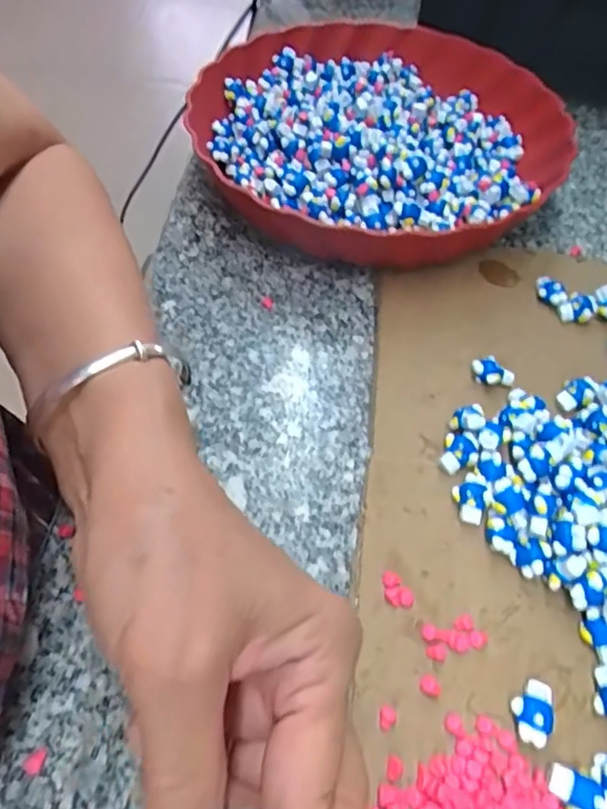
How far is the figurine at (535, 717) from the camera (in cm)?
22.0
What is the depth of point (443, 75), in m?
0.378
